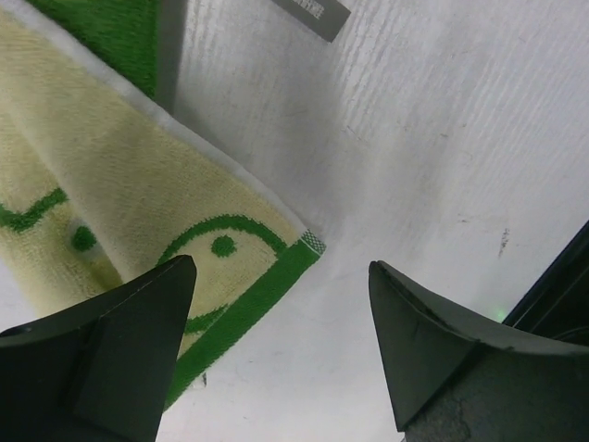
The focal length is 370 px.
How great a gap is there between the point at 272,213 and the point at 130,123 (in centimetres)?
6.9

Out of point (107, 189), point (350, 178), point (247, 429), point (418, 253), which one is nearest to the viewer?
point (107, 189)

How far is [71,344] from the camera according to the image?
6.9cm

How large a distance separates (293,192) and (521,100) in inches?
4.09

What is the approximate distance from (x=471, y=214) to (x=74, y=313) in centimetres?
17.0

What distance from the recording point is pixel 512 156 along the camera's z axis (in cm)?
16.5

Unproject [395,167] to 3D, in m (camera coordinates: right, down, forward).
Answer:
(0.045, -0.024, 0.163)

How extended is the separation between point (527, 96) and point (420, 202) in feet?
0.20

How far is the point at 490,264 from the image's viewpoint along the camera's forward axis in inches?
7.75

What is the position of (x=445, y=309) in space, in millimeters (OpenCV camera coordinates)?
(38, 22, 92)

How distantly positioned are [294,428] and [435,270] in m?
0.16

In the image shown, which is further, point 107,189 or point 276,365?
point 276,365

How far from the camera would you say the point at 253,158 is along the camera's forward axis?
155mm

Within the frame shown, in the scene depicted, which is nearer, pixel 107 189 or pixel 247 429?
pixel 107 189

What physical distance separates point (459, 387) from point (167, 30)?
138 millimetres

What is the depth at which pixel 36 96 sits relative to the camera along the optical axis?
101 mm

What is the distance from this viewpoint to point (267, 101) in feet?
0.47

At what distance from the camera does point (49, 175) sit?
0.12 m

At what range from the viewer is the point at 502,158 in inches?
6.51

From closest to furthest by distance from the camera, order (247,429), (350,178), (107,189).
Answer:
(107,189)
(350,178)
(247,429)

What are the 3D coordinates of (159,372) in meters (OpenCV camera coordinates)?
(-0.042, 0.048, 0.113)

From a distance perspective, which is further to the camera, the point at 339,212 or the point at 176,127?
the point at 339,212

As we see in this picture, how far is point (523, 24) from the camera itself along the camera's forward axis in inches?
5.43
